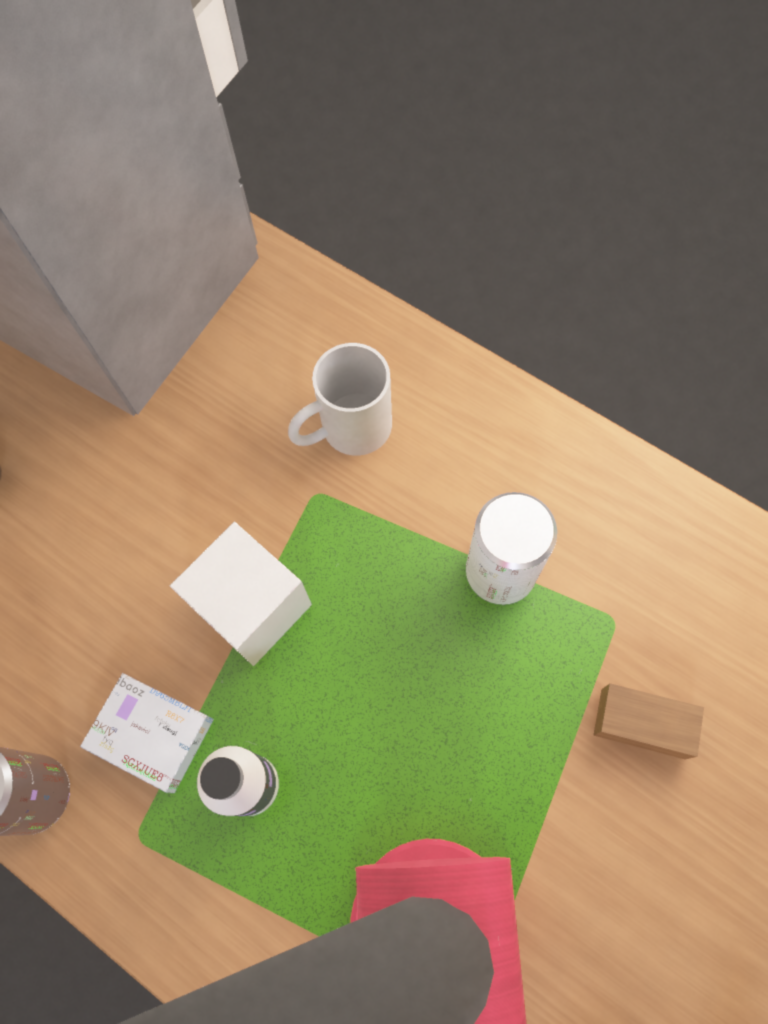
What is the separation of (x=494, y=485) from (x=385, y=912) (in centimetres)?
47.3

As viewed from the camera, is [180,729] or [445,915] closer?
[445,915]

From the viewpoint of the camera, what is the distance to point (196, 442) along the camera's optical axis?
0.846 m

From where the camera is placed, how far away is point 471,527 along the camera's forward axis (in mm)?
807

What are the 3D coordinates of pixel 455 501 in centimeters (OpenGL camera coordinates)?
(6.9, 1.0, -81.7)

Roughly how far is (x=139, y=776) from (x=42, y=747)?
0.345 ft

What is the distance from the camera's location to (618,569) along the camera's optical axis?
2.588 ft

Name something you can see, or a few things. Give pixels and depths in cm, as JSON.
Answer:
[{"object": "can", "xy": [510, 547], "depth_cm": 67.1}]

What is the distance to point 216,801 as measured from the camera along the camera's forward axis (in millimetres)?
633

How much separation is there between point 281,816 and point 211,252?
53.2cm

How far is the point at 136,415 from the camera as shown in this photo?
858mm

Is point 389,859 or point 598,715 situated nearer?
point 389,859

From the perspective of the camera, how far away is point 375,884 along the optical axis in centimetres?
50.9

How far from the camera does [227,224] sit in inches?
32.70

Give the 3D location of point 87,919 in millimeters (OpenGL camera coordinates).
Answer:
(-245, -337, -698)

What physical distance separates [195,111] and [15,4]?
0.210 m

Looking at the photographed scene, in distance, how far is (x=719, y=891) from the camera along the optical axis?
0.693 metres

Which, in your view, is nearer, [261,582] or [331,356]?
[261,582]
